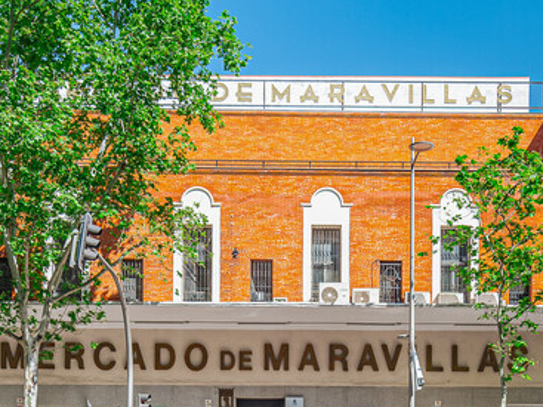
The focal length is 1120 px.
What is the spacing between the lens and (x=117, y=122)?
27.9m

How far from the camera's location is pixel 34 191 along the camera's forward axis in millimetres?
26529

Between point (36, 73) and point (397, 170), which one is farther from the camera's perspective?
point (397, 170)

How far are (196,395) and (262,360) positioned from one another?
2.29 m

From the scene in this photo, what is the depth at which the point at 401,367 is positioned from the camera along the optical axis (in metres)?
33.8

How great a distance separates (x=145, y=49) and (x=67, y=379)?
37.9 ft

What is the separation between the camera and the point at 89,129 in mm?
28777

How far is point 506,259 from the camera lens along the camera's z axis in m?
29.2

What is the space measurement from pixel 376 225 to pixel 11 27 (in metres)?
13.0

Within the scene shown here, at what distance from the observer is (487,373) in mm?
33761

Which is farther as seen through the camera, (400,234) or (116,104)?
(400,234)

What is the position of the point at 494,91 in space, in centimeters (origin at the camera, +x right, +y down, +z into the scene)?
(799, -402, 4003)

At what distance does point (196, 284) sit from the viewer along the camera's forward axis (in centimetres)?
3417

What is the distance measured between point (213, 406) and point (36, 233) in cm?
939

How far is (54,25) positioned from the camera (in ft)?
89.3

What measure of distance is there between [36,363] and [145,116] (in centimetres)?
687

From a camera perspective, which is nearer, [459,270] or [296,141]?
[459,270]

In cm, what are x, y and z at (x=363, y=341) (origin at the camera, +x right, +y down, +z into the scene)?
(277, 416, 3369)

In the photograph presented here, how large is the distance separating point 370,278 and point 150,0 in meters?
11.4

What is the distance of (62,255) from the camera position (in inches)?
1090

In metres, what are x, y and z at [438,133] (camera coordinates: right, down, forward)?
(5.66, -2.35, 37.86)
